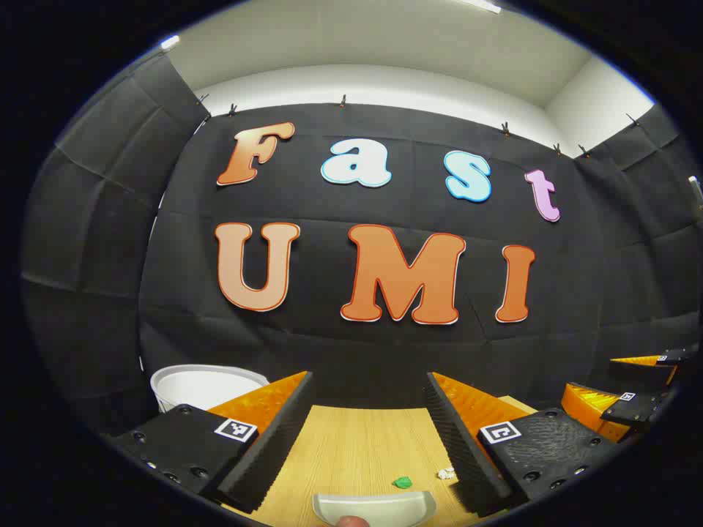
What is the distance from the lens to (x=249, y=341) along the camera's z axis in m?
0.54

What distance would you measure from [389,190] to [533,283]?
527 millimetres

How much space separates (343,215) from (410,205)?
0.577 feet

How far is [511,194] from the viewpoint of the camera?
1.888ft

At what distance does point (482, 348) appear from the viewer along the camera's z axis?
0.53 meters

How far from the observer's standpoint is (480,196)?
580 millimetres

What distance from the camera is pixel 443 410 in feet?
0.29

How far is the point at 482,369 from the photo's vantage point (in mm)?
522

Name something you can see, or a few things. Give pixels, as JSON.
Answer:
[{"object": "white dustpan", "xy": [373, 506]}, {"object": "crumpled white scrap", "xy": [446, 473]}, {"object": "bin", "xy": [204, 384]}, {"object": "wooden desktop", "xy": [354, 446]}, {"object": "green scrap", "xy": [403, 481]}]

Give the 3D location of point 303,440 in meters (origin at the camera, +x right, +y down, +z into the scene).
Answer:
(-0.108, 0.408, 0.338)

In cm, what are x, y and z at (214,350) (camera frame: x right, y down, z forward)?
(-39.0, 27.1, 53.4)

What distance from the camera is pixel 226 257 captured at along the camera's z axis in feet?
1.85

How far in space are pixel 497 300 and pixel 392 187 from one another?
451 millimetres

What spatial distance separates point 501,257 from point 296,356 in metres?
0.63

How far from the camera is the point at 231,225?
1.884ft
